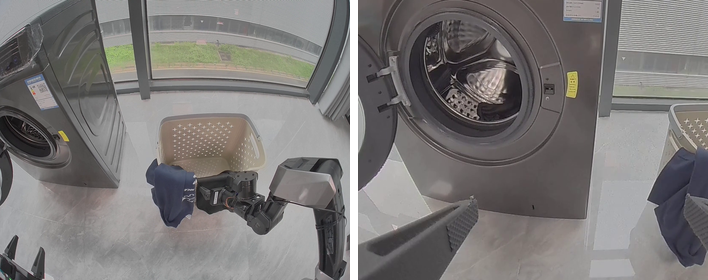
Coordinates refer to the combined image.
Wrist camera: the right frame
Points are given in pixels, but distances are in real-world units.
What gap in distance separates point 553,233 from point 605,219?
17.4 cm

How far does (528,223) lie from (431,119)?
1.404ft

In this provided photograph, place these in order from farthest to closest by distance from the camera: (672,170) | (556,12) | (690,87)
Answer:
1. (690,87)
2. (672,170)
3. (556,12)

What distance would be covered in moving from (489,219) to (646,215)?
515 mm

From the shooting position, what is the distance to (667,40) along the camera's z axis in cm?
95.3

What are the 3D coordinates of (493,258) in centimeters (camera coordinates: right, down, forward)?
(-12.4, 34.9, 63.3)

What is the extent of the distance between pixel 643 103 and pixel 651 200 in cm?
76.5

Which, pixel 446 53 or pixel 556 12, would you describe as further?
pixel 446 53

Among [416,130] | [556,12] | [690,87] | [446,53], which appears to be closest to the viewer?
[556,12]

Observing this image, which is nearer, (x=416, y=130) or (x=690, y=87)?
(x=416, y=130)

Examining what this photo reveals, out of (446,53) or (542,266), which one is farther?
(446,53)

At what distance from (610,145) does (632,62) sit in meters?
0.499

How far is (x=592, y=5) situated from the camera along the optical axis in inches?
12.02

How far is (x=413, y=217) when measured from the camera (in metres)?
0.747

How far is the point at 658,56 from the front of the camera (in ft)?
3.360

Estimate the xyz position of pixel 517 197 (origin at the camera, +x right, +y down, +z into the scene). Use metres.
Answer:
(-0.049, 0.172, 0.667)

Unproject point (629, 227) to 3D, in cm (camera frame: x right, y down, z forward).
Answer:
(29.2, 29.2, 65.4)

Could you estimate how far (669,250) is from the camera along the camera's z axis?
0.566 metres

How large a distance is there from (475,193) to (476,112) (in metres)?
0.249

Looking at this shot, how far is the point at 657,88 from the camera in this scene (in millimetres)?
1143

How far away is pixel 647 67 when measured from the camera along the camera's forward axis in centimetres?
107.9

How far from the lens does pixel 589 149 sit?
0.498m

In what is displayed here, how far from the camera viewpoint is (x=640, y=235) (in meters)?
0.630
